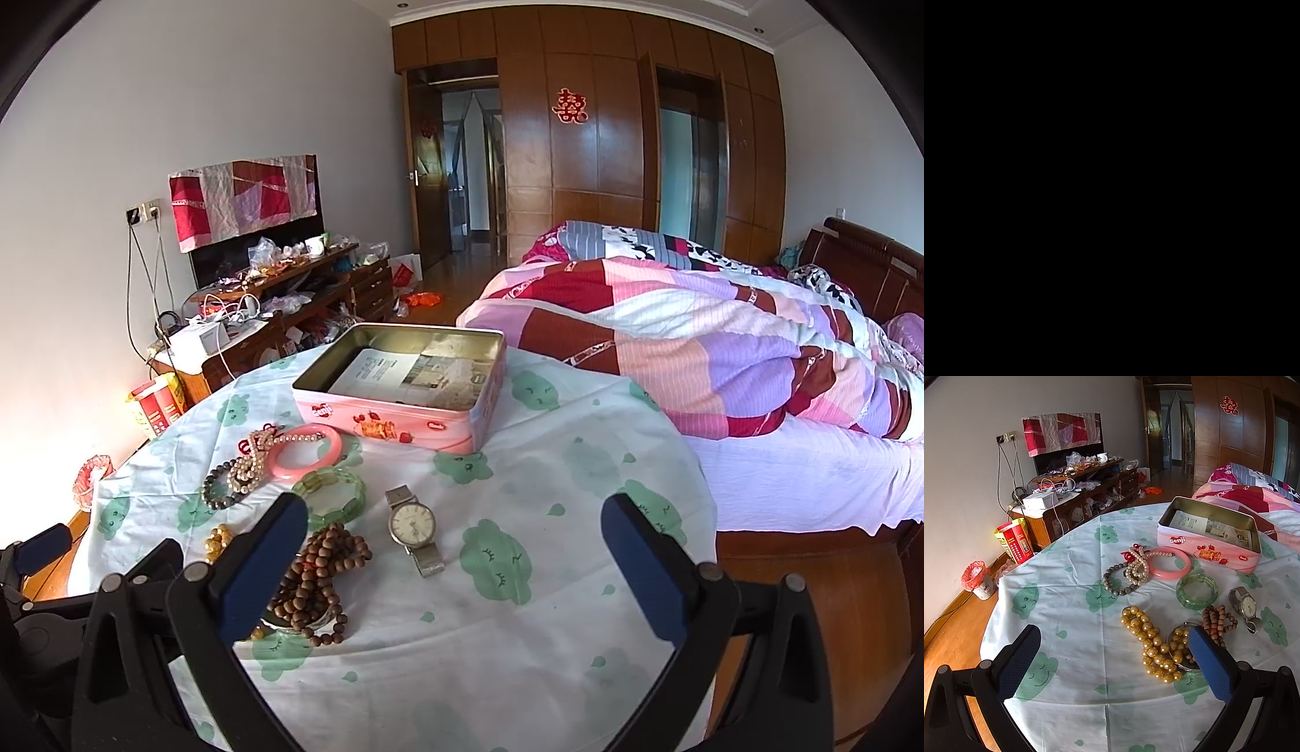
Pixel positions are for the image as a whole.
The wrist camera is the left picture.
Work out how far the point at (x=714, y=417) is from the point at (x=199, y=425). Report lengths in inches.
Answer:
Around 30.5 inches, point to point.
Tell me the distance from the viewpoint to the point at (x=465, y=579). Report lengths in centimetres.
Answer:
I'd say 21.0 centimetres.
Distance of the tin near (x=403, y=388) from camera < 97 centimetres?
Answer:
yes
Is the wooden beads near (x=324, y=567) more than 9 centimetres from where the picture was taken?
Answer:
yes
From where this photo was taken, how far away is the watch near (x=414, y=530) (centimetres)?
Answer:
Maybe 22.9 centimetres.
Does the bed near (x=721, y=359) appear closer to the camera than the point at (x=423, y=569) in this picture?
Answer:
no
